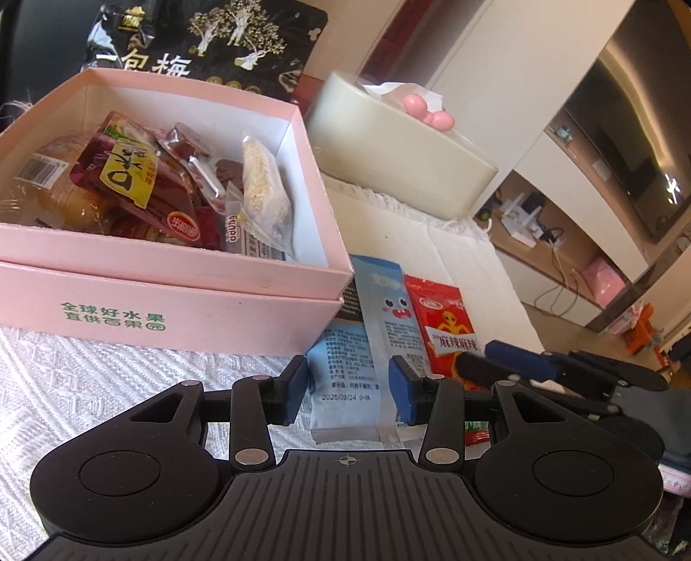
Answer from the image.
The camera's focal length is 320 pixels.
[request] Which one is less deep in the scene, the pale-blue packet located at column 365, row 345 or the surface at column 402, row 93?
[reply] The pale-blue packet located at column 365, row 345.
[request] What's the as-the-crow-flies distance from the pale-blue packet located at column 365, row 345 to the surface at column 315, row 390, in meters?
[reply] Roughly 0.040 metres.
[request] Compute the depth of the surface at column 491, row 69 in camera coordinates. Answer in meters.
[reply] Roughly 0.719 metres.
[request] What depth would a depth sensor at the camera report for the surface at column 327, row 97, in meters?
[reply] Roughly 0.286 metres.
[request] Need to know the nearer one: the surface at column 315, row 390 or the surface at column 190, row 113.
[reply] The surface at column 315, row 390.
